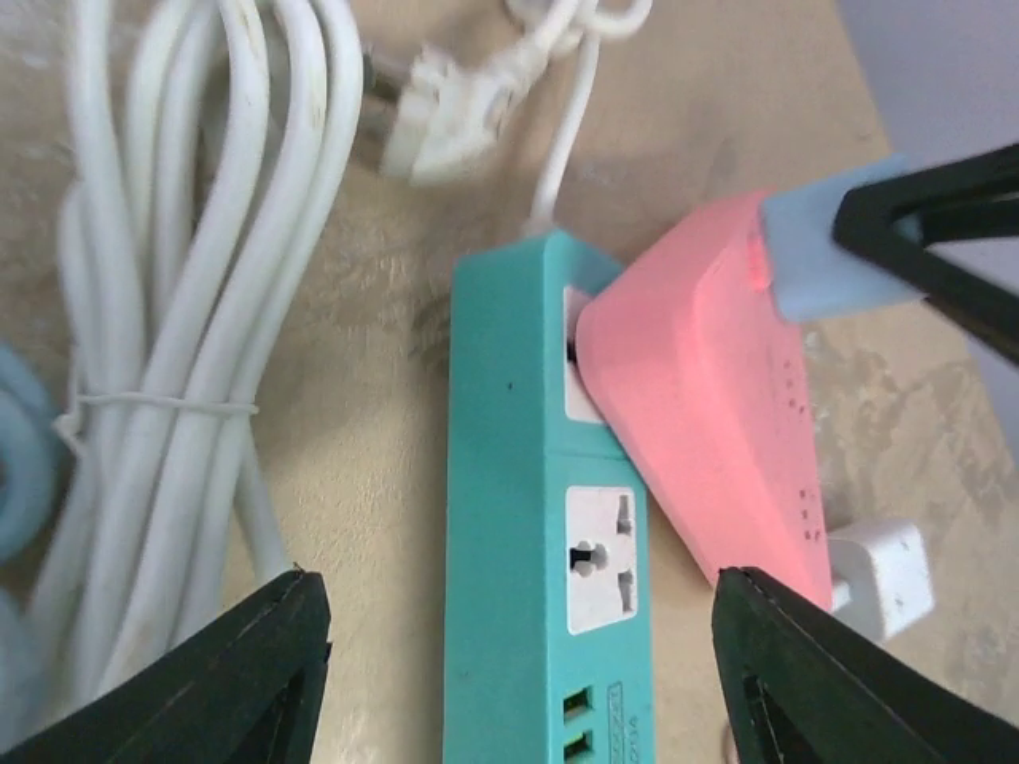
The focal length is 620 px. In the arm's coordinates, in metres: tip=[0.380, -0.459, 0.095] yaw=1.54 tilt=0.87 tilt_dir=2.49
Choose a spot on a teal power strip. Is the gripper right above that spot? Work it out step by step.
Teal power strip: at (526, 527)
Where the gripper would land: (353, 574)
Offset right in the picture: about 0.025 m
Offset up in the picture: about 0.011 m
Picture right, in the arm's axes = (cos(yaw), sin(yaw)) = (cos(1.54), sin(1.54)) = (0.031, 1.000)
Picture up, in the arm's axes = (-sin(yaw), cos(yaw)) = (-1.000, 0.031)
Move = offset right * picture right + offset up * picture up = 0.025 * (0.031, 1.000) + 0.011 * (-1.000, 0.031) = (-0.010, 0.025) m
New position = tip + move = (0.380, -0.459) + (-0.010, 0.025) = (0.370, -0.434) m
Distance to move = sqrt((-0.010)^2 + 0.025^2) = 0.027 m
Lined up (within 0.02 m)? 0.027 >= 0.02, so no
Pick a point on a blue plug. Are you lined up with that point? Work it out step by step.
Blue plug: at (828, 239)
Where the gripper would land: (353, 574)
Offset right in the picture: about 0.118 m
Offset up in the picture: about 0.094 m
Picture right, in the arm's axes = (cos(yaw), sin(yaw)) = (cos(1.54), sin(1.54)) = (0.031, 1.000)
Picture up, in the arm's axes = (-sin(yaw), cos(yaw)) = (-1.000, 0.031)
Move = offset right * picture right + offset up * picture up = 0.118 * (0.031, 1.000) + 0.094 * (-1.000, 0.031) = (-0.090, 0.121) m
New position = tip + move = (0.380, -0.459) + (-0.090, 0.121) = (0.290, -0.338) m
Distance to move = sqrt((-0.090)^2 + 0.121^2) = 0.151 m
Lined up (within 0.02 m)? 0.151 >= 0.02, so no
